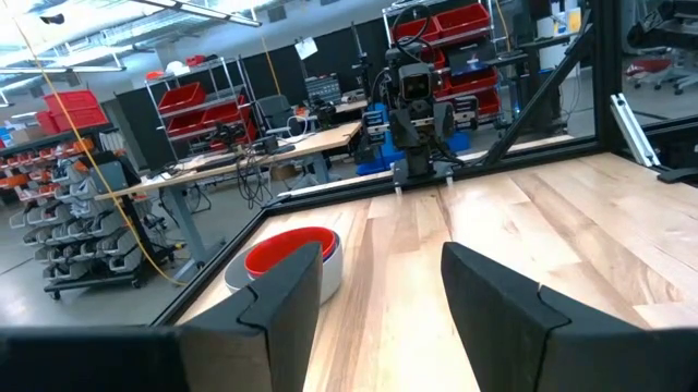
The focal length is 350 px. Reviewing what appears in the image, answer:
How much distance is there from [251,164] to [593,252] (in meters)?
2.195

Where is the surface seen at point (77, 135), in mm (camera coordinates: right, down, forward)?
(-1873, -436, 2386)

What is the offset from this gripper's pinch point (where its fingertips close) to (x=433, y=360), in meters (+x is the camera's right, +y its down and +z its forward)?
(0.064, 0.128, 0.210)

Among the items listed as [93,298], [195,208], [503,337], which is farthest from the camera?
[195,208]

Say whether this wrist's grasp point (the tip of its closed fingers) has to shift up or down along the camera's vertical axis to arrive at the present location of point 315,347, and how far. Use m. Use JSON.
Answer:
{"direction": "down", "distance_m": 0.139}

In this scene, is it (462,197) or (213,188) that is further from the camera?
(213,188)

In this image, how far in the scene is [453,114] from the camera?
55.9 centimetres

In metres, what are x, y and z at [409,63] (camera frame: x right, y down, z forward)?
(0.098, -0.231, 0.600)

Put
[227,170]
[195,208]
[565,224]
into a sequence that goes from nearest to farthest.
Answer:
[565,224]
[227,170]
[195,208]

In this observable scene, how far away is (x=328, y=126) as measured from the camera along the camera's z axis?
3.071m

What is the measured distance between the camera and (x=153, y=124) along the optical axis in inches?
166.64

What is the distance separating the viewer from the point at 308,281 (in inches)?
3.40

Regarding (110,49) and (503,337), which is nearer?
(503,337)

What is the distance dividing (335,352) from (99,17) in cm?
535.8

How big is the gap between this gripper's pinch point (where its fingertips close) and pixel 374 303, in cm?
32.9

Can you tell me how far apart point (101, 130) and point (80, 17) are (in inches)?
102.53

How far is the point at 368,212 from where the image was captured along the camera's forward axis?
0.705 metres

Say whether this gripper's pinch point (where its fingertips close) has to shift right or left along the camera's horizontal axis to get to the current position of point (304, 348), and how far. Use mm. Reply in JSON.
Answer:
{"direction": "left", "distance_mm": 22}

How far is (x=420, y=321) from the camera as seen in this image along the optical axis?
37.1 cm

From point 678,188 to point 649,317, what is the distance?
310 millimetres

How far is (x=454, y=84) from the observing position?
3.819 metres

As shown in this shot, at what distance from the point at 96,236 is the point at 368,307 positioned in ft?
10.285

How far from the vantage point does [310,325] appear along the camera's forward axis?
0.299ft

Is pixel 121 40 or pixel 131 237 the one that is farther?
pixel 121 40

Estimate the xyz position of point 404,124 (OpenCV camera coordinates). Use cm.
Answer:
(8.2, -11.8, 56.0)

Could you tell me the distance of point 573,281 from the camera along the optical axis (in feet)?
1.227

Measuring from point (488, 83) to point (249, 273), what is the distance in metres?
3.842
